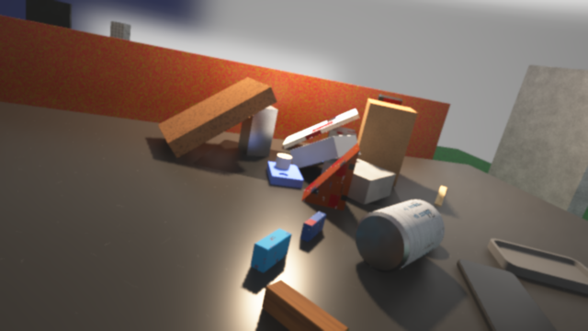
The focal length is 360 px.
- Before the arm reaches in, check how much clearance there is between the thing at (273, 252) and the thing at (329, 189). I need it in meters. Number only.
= 0.17
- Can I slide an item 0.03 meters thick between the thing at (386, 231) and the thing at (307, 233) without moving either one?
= yes
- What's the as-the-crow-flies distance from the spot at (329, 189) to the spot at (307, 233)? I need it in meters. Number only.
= 0.14
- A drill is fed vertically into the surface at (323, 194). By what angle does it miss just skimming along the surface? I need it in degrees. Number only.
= 0
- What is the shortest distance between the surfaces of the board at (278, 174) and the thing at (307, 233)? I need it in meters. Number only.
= 0.15
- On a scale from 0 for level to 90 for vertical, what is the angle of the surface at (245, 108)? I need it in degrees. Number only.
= 90
